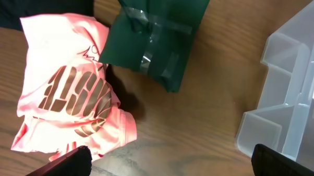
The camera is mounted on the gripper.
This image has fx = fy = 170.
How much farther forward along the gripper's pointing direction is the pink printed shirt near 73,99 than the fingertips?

Along where the gripper points, the separation between its tips and the pink printed shirt near 73,99 is 0.123m.

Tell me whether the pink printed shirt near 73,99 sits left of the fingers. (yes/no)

yes

